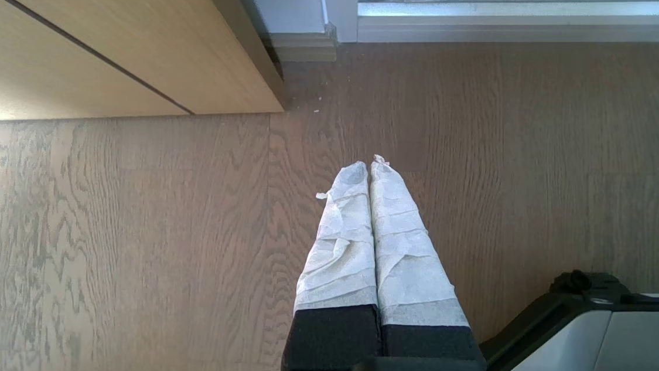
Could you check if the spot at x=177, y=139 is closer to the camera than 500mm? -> no
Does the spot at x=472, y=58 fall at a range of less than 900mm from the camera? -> yes
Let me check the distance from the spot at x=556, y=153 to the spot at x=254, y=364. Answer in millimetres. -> 607
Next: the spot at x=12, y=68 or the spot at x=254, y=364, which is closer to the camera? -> spot at x=12, y=68
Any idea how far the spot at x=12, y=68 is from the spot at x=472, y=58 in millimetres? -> 639
